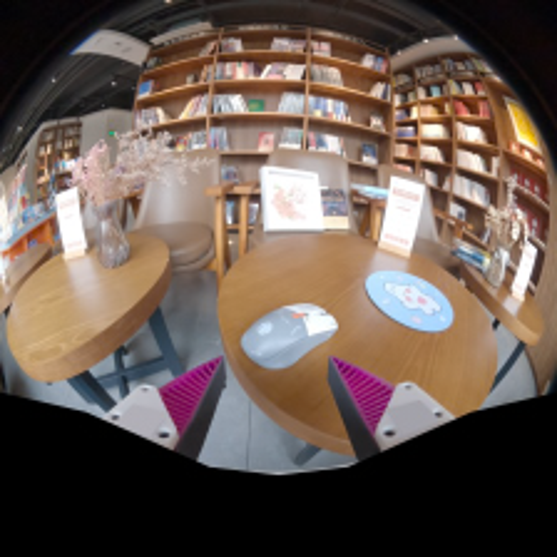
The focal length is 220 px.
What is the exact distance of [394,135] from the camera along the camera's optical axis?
5.047 feet

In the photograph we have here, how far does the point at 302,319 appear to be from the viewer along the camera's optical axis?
0.251m

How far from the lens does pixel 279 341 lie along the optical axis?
22.8cm

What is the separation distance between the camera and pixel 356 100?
4.997ft

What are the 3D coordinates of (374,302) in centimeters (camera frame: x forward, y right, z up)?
(35.1, 16.5, -4.2)

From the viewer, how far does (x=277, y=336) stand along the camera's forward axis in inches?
9.06

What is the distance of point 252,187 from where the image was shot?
2.632 feet

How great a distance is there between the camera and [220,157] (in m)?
1.000

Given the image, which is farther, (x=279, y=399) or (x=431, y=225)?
(x=431, y=225)

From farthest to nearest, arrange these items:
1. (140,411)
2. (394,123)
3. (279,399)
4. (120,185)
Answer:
(394,123)
(120,185)
(279,399)
(140,411)

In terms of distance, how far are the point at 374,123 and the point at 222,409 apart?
2433mm

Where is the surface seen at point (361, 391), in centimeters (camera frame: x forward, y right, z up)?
(10.1, 4.6, -6.3)

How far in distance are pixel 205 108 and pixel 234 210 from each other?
105.9cm

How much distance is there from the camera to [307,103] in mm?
1426

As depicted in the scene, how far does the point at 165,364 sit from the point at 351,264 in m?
0.690

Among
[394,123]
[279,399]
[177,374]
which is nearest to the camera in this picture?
[279,399]

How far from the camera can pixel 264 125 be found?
1754 millimetres

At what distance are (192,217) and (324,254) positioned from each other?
81.0 cm

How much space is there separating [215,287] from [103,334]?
1.103 m

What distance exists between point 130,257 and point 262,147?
184.7 cm

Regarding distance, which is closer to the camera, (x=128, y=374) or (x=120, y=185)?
(x=120, y=185)

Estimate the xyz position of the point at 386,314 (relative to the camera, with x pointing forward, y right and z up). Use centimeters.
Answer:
(32.4, 17.8, -6.1)

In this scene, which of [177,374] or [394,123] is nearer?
[177,374]
